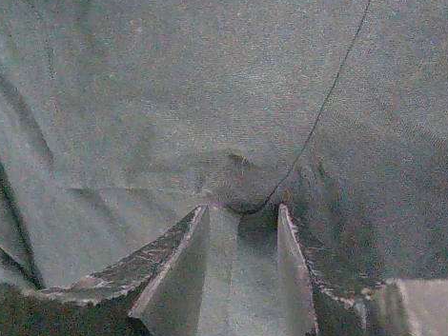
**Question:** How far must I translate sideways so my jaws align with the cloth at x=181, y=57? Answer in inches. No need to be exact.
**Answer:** 1 inch left to line up with the cloth at x=181, y=57.

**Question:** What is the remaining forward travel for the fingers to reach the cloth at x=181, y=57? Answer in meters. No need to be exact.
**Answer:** The cloth at x=181, y=57: 0.05 meters.

